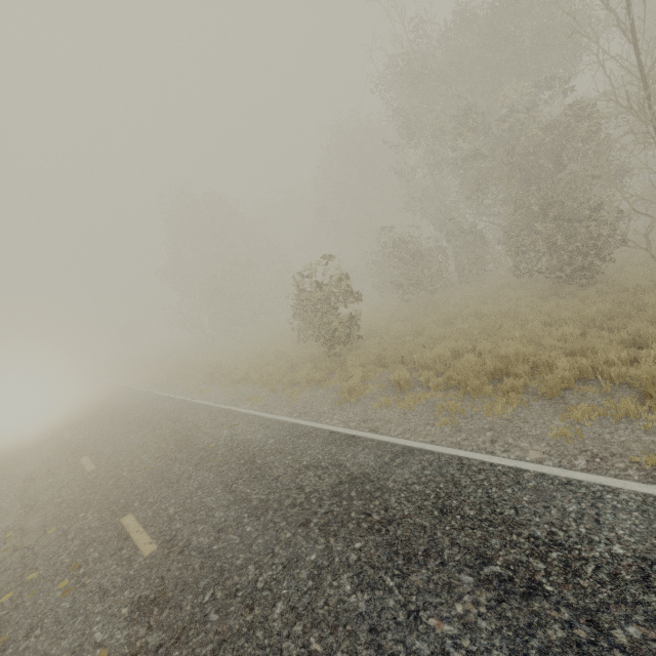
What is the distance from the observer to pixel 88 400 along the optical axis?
1847cm

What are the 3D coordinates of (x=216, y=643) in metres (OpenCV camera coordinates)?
(-1.05, 2.98, 3.10)

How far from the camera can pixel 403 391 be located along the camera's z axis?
26.7 feet

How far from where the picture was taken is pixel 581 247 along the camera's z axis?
11648mm

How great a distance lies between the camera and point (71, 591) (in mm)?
4316

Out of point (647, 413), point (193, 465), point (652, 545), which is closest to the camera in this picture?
point (652, 545)

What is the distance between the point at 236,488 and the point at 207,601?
80.0 inches

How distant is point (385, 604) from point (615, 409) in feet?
15.4

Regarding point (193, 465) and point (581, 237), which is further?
point (581, 237)

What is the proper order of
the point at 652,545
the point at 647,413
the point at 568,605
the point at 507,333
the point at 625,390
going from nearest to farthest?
the point at 568,605
the point at 652,545
the point at 647,413
the point at 625,390
the point at 507,333

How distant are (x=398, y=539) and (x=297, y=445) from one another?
3.19m

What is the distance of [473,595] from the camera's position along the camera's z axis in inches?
114

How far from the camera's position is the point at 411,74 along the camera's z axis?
1599cm

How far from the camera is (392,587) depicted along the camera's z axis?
315 centimetres

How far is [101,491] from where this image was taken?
6.88 meters

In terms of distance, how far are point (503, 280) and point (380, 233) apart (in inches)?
285

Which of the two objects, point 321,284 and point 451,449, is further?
point 321,284

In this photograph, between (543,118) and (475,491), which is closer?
(475,491)

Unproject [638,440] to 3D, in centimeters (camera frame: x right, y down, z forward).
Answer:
(418, 151, 442)

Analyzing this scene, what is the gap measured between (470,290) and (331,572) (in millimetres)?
16431

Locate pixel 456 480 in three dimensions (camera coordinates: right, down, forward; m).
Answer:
(1.72, 2.03, 4.38)

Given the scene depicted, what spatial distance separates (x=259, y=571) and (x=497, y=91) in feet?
69.2

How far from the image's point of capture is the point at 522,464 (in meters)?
4.37
